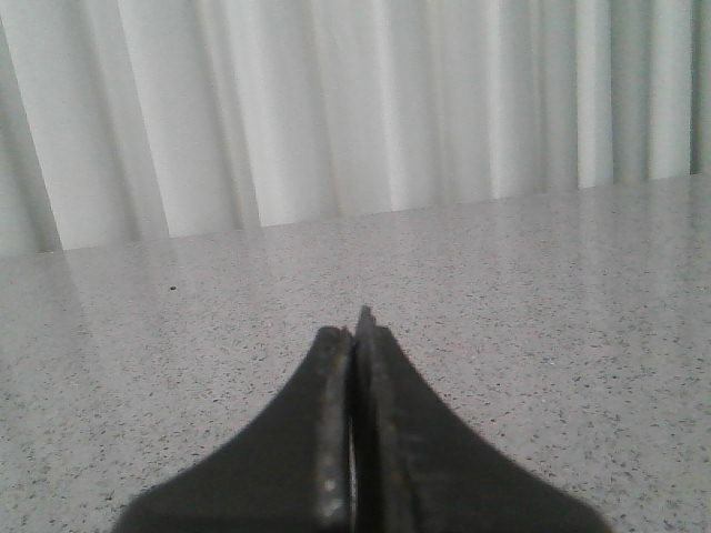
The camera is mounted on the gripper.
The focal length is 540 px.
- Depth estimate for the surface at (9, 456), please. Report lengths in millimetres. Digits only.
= 298
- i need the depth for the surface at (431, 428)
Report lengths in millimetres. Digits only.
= 78
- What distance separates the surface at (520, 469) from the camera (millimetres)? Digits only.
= 69
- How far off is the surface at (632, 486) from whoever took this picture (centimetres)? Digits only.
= 21.8
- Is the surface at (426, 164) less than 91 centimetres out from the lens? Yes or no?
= Yes
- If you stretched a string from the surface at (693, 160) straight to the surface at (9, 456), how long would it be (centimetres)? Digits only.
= 76.8
